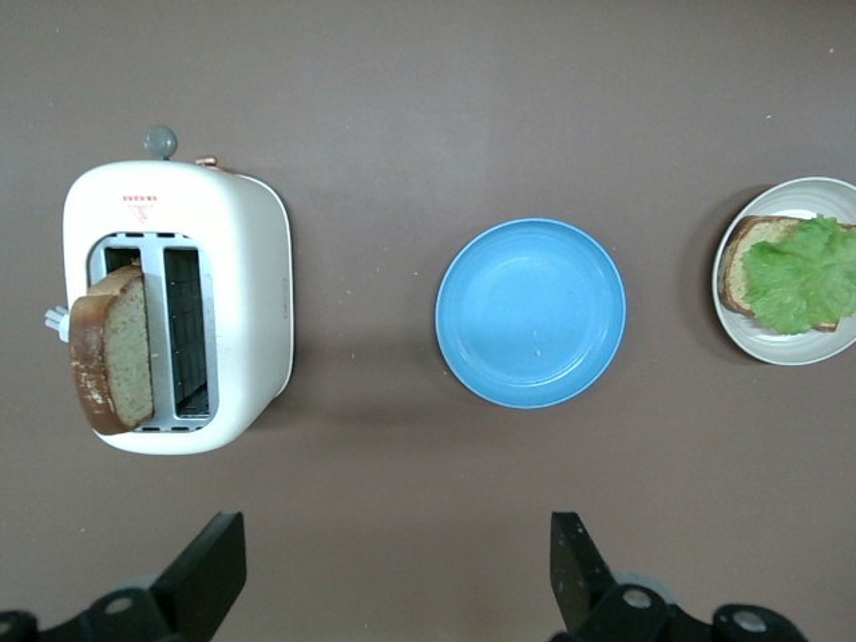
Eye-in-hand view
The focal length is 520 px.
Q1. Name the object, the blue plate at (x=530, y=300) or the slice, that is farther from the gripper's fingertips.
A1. the blue plate

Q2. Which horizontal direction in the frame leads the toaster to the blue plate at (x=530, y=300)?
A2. right

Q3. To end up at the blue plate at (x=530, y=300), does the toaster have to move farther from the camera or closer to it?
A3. farther

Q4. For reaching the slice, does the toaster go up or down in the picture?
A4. down

